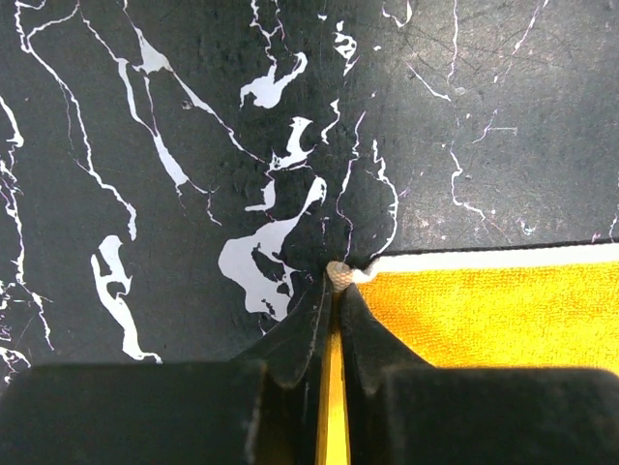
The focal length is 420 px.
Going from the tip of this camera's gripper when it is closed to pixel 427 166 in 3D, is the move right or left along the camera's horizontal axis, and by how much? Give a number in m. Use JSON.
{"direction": "right", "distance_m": 0.028}

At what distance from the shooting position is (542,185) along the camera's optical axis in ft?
0.428

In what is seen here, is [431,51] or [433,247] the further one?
[433,247]

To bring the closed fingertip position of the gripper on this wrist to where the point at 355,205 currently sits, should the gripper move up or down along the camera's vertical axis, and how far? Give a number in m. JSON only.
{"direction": "up", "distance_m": 0.029}

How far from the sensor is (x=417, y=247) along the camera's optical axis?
0.142 metres

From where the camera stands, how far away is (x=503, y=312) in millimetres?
145

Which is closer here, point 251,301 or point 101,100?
point 101,100

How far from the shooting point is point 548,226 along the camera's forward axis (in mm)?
136

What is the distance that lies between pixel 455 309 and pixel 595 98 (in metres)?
0.081

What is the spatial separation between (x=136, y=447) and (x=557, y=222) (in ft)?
0.470

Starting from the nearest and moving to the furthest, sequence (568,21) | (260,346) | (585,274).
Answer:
(260,346), (568,21), (585,274)

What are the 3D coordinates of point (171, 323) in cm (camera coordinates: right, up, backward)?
(-5.1, -3.4, -15.9)

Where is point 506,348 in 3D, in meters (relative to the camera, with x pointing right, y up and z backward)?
(0.073, -0.043, -0.149)

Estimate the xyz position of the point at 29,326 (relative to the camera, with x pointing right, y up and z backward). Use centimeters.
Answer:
(-10.5, -3.6, -16.4)

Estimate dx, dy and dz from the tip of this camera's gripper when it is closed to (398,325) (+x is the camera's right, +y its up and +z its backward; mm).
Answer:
(23, -13, -1)

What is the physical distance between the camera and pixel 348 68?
12.2 centimetres

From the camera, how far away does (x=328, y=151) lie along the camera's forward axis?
0.131 m

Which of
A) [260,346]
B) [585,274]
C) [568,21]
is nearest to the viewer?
[260,346]

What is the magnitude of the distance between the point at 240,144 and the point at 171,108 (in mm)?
23

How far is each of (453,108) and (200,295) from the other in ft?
0.350

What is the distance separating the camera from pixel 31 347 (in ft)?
0.550

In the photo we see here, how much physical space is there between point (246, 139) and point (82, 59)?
5.1 centimetres

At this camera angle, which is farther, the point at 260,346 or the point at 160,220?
the point at 160,220

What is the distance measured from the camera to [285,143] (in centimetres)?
13.1

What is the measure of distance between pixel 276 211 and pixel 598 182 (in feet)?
0.348

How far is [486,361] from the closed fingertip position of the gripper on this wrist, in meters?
0.064

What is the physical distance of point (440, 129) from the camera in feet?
0.415
